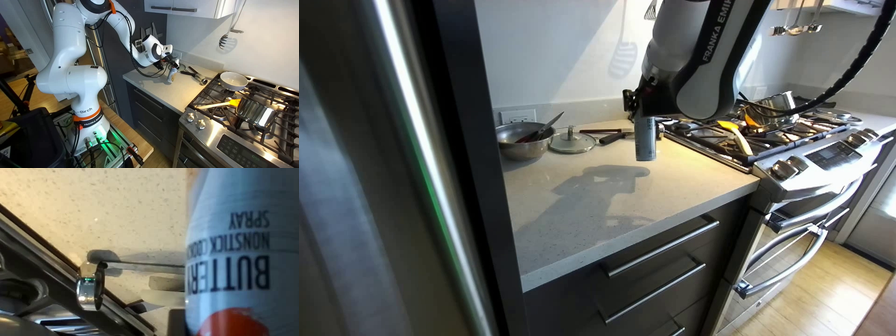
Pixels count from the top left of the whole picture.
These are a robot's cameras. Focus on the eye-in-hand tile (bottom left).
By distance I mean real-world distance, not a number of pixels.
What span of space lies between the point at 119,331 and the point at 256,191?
406 mm

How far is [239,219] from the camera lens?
0.128 meters

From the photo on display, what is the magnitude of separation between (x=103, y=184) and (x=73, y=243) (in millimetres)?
104

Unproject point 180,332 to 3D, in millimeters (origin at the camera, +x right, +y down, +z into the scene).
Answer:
(12, 31, 133)

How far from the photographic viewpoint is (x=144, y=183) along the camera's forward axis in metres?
0.295

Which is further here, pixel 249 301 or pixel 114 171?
pixel 114 171

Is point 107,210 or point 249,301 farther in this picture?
point 107,210

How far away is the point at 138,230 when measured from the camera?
0.351 meters

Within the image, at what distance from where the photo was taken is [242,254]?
0.125 meters

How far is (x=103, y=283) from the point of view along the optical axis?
1.366ft

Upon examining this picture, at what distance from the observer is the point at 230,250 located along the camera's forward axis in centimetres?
12.7

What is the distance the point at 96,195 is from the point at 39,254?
11.0 centimetres

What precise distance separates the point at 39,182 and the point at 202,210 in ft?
0.680

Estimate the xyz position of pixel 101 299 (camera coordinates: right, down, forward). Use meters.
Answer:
(-0.054, 0.054, 0.404)

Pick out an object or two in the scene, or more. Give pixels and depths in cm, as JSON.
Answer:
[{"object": "can", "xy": [250, 234], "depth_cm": 12.5}]

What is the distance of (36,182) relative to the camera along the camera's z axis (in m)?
0.309

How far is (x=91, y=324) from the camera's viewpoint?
0.460m

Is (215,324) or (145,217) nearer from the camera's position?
(215,324)
